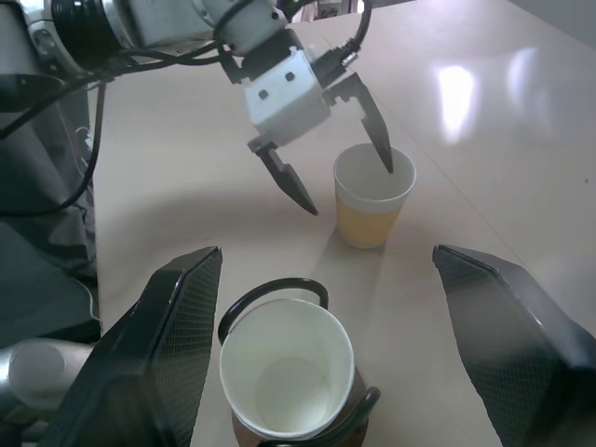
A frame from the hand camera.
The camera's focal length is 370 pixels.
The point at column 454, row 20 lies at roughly 66 centimetres from the camera.
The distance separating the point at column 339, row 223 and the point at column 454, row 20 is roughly 53 centimetres.
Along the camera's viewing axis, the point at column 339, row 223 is 36 centimetres out.
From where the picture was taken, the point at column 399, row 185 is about 32 centimetres away.
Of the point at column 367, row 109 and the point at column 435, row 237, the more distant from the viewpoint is the point at column 435, row 237.
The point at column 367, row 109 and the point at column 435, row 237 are 16 centimetres apart.
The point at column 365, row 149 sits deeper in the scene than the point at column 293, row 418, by 7 centimetres.
